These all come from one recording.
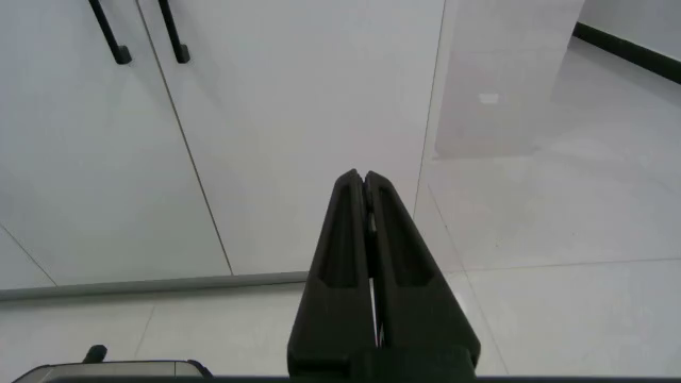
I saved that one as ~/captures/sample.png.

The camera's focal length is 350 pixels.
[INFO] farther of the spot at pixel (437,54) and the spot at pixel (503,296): the spot at pixel (503,296)
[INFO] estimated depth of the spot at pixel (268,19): 45.1 centimeters
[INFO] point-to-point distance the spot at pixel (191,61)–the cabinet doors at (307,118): 18.2 centimeters
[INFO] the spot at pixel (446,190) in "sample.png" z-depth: 107.9 centimeters
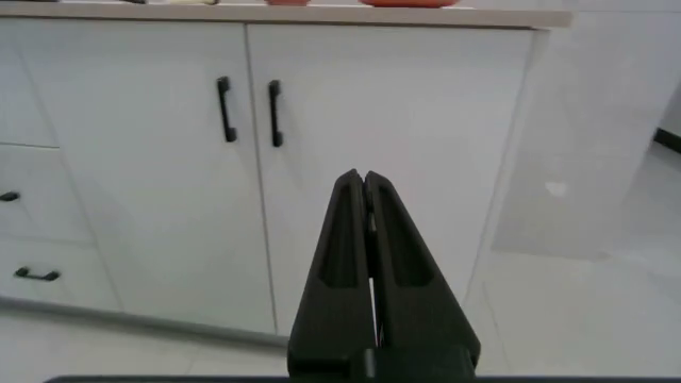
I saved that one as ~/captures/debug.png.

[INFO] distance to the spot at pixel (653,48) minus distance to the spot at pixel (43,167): 26.2 centimeters
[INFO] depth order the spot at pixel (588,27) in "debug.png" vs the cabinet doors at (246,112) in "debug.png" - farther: the spot at pixel (588,27) in "debug.png"
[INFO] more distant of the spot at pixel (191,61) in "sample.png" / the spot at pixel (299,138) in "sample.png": the spot at pixel (299,138) in "sample.png"
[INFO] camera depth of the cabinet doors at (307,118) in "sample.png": 54.2 centimeters
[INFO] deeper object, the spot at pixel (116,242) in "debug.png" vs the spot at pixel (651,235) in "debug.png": the spot at pixel (651,235) in "debug.png"
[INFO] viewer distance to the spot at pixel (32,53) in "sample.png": 45.8 centimeters
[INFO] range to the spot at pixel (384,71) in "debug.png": 49.2 centimeters
